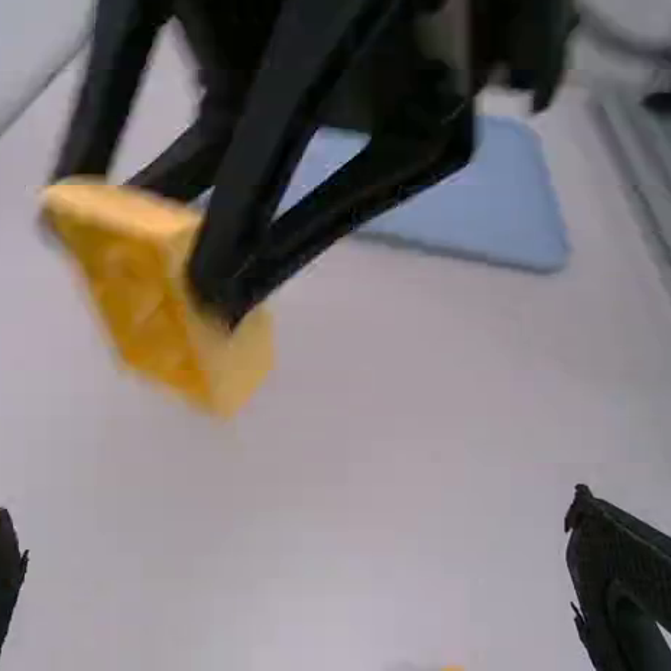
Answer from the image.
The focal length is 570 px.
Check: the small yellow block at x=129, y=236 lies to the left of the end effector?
Yes

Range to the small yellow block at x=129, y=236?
Somewhere near 105 mm.

